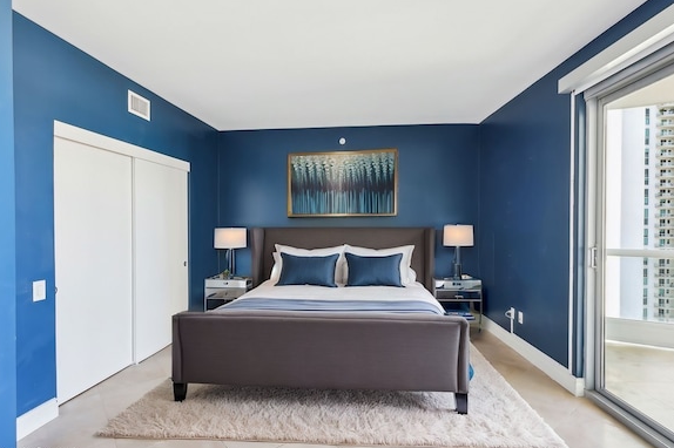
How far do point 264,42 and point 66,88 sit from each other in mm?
1439

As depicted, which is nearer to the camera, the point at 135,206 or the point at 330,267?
the point at 135,206

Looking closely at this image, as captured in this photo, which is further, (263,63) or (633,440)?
(263,63)

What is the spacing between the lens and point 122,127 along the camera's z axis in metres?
3.14

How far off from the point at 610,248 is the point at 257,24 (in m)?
2.92

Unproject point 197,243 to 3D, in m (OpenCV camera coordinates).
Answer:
(-1.71, 0.24, 4.45)

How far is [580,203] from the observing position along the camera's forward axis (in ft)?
8.76

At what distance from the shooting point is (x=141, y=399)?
264 centimetres

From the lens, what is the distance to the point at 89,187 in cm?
284

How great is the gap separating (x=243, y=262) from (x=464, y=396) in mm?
3408

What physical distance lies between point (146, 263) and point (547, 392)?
12.0 ft

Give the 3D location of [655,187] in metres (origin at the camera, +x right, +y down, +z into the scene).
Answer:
(2.15, -0.25, 2.38)

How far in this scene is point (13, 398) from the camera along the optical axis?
156 cm

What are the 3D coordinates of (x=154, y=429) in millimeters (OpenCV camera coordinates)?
(-1121, 1268, 2226)

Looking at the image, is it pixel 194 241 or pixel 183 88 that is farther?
pixel 194 241

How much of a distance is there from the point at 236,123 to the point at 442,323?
3677 millimetres

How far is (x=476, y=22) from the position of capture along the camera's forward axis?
227cm

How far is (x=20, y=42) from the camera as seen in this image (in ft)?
7.42

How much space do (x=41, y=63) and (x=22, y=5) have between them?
0.36 metres

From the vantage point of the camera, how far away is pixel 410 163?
475cm

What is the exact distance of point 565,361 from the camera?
277cm

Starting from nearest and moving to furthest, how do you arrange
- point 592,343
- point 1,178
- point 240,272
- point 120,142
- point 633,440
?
point 1,178, point 633,440, point 592,343, point 120,142, point 240,272

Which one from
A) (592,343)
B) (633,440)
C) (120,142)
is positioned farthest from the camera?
(120,142)
